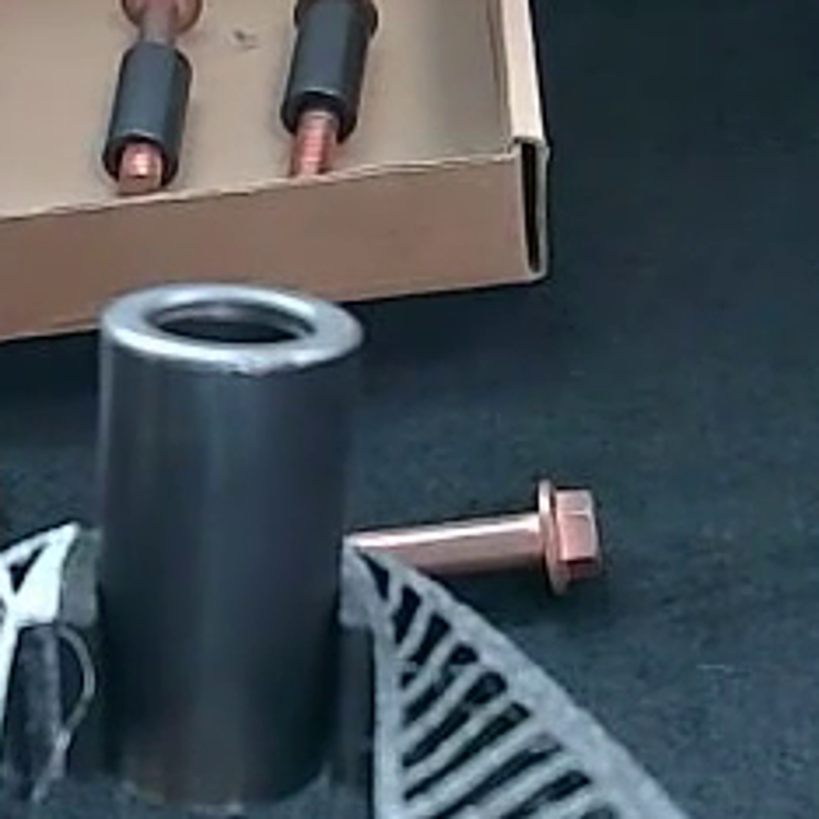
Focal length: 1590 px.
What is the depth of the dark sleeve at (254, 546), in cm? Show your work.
Physical span ≈ 1.9 cm
Opposite edges: (103, 546), (341, 546)
Span in the image = 341 - 103 = 238 px
Distance = focal length * physical span / span in the image = 1590 * 1.9 / 238 = 12.7 cm
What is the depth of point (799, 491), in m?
0.30
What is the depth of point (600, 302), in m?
0.34
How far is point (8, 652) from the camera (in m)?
0.12
